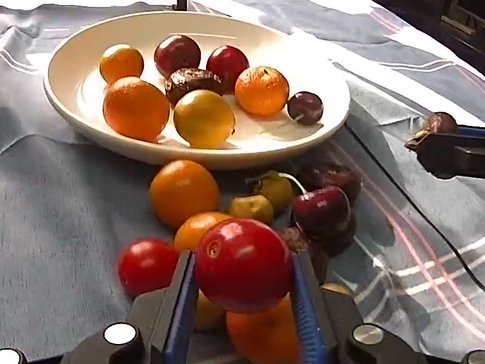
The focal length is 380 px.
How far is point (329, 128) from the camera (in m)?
0.26
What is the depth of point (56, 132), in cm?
24.6
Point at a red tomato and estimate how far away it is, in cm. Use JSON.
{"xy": [241, 260], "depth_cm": 10.6}
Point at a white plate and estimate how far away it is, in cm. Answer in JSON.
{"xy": [75, 86], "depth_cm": 29.0}
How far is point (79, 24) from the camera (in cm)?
44.1
